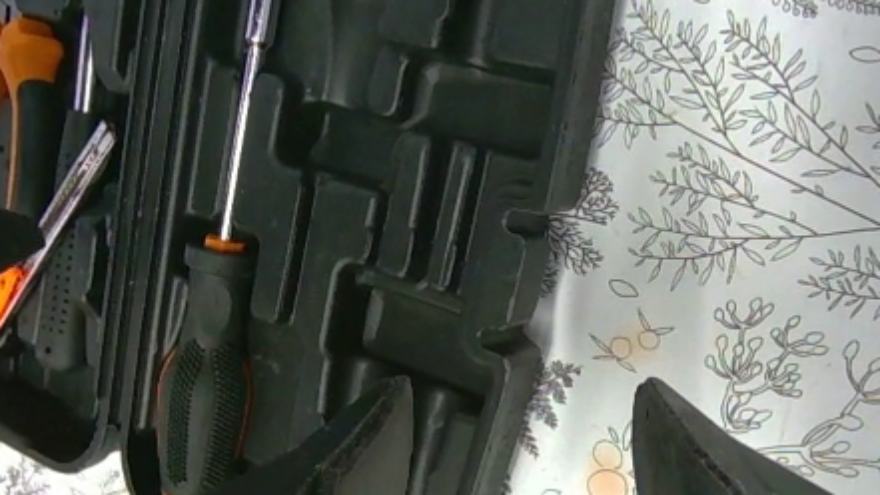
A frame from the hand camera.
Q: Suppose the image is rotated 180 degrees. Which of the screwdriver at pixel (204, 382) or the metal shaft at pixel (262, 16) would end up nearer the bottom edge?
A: the metal shaft
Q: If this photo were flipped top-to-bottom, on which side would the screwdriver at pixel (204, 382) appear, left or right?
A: left
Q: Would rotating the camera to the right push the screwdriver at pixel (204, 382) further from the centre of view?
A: yes
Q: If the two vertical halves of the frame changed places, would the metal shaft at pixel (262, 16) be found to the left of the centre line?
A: no
